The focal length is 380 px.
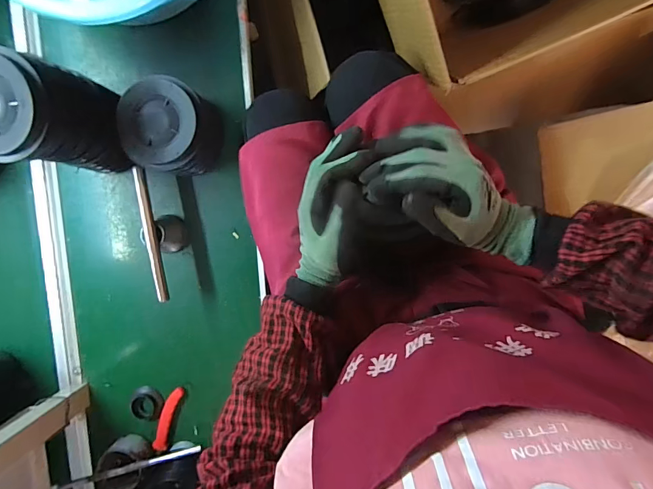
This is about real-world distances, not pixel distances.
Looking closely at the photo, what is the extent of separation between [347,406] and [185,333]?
1.361 feet

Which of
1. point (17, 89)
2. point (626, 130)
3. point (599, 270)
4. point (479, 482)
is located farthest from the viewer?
point (626, 130)

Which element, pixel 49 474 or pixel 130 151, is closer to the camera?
pixel 130 151

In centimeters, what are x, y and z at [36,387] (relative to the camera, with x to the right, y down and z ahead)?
(-54.8, 27.1, 69.4)

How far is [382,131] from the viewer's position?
48.1 centimetres

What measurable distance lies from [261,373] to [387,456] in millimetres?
195

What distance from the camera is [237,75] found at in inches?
23.02

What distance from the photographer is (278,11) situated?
699mm

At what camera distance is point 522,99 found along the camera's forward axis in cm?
73.0

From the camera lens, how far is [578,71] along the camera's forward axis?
67.2 centimetres

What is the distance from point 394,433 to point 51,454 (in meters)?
0.652

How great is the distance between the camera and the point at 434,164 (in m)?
0.365

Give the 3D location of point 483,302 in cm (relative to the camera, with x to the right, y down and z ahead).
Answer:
(18.1, 6.8, 45.9)

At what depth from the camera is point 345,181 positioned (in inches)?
13.79

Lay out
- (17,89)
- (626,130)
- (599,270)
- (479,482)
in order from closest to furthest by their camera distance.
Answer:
(479,482) → (599,270) → (17,89) → (626,130)

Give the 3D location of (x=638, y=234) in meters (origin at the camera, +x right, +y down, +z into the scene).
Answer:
(0.252, -0.008, 0.327)

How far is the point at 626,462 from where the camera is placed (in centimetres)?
18.4

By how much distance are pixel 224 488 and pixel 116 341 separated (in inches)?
16.27

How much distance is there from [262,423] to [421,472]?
205mm

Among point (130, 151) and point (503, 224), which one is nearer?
point (503, 224)

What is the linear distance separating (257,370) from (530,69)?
2.190ft

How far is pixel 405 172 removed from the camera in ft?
1.196

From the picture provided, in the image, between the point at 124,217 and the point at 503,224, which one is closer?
the point at 503,224
